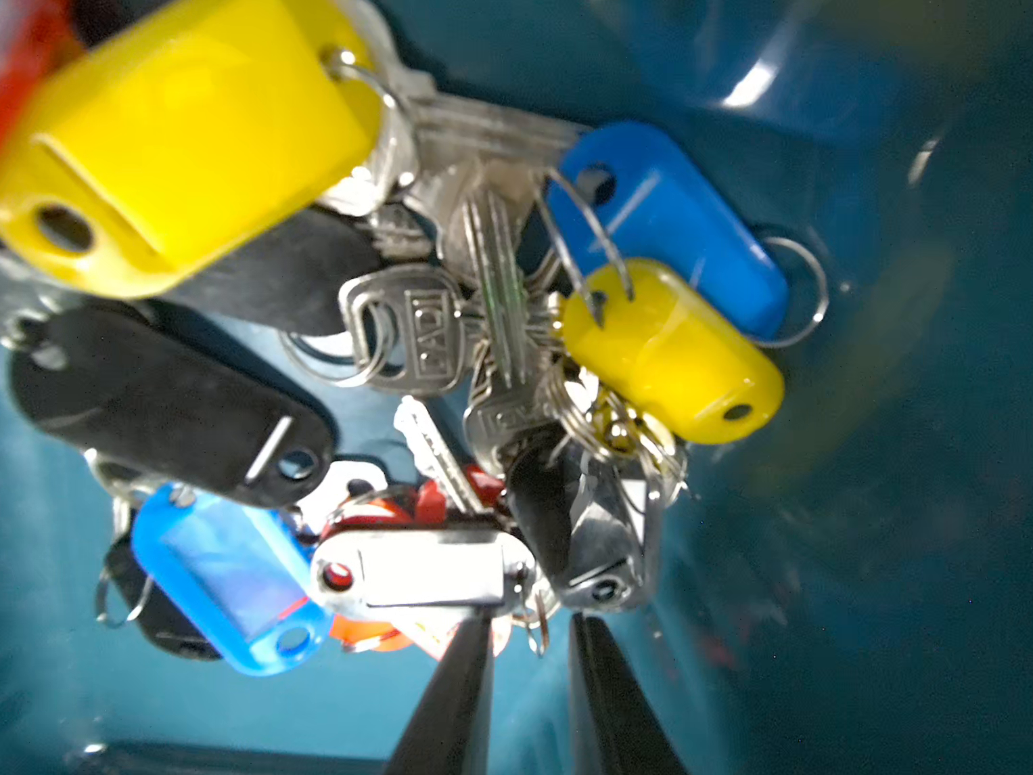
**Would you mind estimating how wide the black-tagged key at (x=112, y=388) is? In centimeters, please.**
2.1 cm.

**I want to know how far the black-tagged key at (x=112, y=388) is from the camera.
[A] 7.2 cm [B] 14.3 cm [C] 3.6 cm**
A

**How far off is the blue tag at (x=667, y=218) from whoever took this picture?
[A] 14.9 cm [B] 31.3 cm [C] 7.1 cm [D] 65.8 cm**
C

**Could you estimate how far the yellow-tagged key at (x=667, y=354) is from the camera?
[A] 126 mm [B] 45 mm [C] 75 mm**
C

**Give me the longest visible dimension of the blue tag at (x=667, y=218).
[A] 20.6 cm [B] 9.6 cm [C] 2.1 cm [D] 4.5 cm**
D

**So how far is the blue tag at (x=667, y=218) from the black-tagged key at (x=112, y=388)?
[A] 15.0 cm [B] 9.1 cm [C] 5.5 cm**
B

